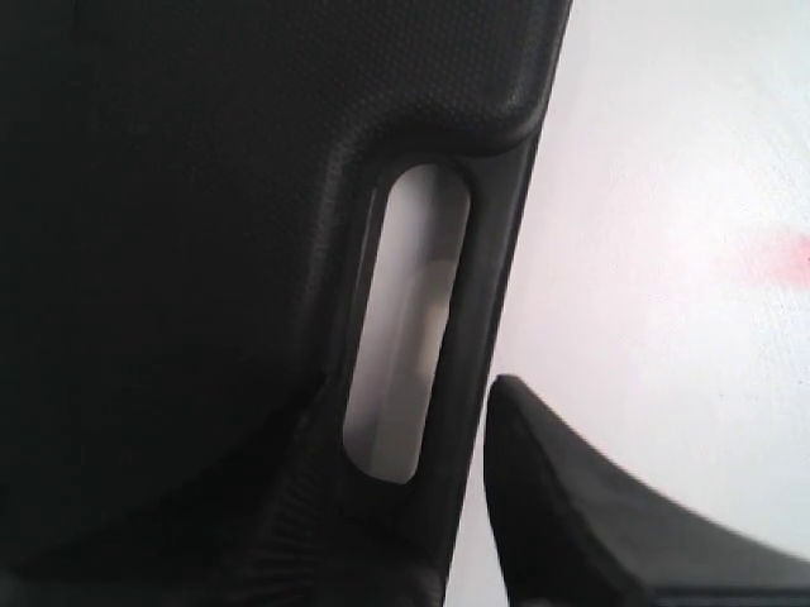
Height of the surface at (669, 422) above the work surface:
0.0 inches
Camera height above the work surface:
7.9 inches
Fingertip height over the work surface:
3.3 inches
